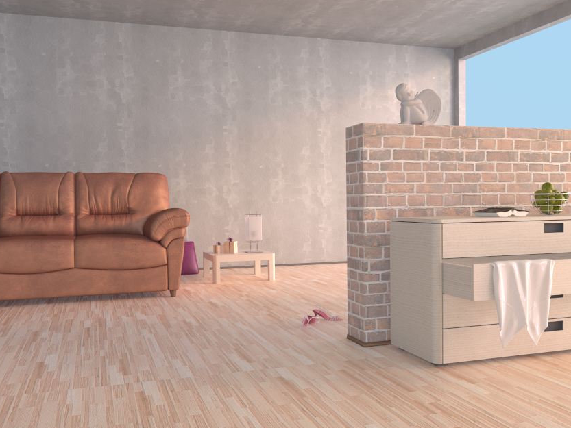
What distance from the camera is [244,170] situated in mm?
6422

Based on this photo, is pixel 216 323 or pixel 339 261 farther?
pixel 339 261

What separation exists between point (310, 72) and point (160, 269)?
10.3 feet

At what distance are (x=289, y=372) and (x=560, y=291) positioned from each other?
44.4 inches

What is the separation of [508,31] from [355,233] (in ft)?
14.1

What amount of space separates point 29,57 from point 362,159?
13.8ft

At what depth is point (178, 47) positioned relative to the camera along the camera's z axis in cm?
620

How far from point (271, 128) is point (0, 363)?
4276mm

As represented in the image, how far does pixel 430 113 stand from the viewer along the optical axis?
3.01m

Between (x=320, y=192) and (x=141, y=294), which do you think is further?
(x=320, y=192)

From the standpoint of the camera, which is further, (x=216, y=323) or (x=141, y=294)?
(x=141, y=294)

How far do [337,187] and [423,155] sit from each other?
3.80m

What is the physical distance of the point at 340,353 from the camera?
9.03ft

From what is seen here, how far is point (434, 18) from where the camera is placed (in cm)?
597

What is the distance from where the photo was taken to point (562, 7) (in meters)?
5.50

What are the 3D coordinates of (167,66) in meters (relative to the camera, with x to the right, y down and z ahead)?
(-1.18, -1.48, 6.17)

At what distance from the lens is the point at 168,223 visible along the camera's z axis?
4454 mm

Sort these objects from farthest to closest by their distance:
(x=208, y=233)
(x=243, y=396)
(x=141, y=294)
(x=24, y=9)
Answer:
(x=208, y=233)
(x=24, y=9)
(x=141, y=294)
(x=243, y=396)

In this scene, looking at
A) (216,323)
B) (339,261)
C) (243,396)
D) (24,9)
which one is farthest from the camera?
(339,261)

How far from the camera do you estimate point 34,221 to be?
475cm

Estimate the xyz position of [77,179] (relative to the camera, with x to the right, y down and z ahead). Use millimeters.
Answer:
(-1702, -280, 5033)

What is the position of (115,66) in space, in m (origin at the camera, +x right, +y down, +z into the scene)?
(-1.66, -1.44, 6.02)

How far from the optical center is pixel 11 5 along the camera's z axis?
550 cm
